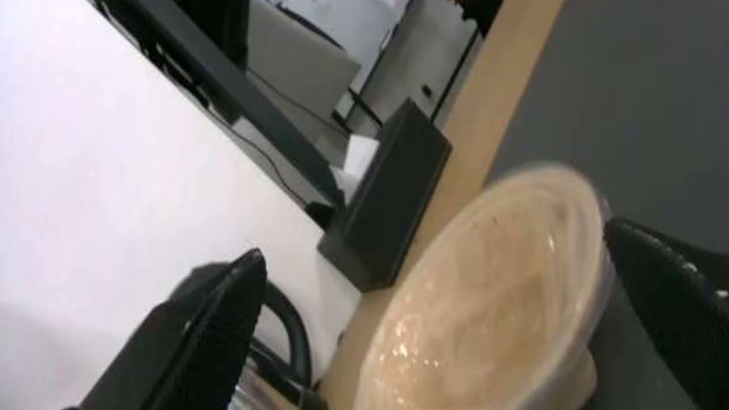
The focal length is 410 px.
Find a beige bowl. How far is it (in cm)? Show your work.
Position in the image: (479, 362)
Endpoints: (409, 273), (582, 404)
Apparent size = √((582 − 409)² + (404 − 273)²) = 217 px
Actual size ≈ 14.4 cm
Depth = focal length × actual size / apparent size = 410 × 14.4 / 217 = 27.2 cm
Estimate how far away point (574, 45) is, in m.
0.461
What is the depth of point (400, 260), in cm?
57.1
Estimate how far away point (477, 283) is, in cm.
29.3
